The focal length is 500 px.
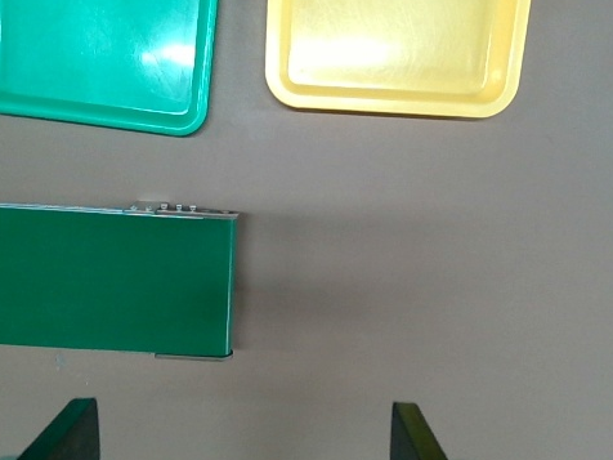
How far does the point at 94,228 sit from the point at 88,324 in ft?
0.336

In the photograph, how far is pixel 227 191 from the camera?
0.561 metres

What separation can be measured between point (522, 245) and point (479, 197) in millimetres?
78

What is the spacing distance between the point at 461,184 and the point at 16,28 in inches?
20.27

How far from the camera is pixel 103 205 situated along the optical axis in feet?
1.825

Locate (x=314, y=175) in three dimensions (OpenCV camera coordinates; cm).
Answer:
(0.9, -6.1, 56.2)

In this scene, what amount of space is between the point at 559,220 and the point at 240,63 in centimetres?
40.4

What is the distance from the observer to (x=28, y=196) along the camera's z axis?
54.9 centimetres

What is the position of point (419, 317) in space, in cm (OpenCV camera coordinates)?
(13.4, 10.5, 60.2)

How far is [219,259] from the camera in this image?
1.674 feet

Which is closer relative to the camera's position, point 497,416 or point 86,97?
point 86,97

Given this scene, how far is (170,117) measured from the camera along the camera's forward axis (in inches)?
20.96

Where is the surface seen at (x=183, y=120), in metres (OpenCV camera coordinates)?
(-0.132, -0.118, 0.531)

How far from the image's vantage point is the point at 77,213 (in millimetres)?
489

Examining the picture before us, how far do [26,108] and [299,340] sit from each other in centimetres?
39.9

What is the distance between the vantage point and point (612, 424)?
0.644 metres

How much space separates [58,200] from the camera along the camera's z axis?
0.552 meters

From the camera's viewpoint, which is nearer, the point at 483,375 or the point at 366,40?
the point at 366,40

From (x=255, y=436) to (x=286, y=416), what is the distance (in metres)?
0.047

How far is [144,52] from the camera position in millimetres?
525

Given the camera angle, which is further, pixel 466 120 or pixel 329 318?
pixel 329 318
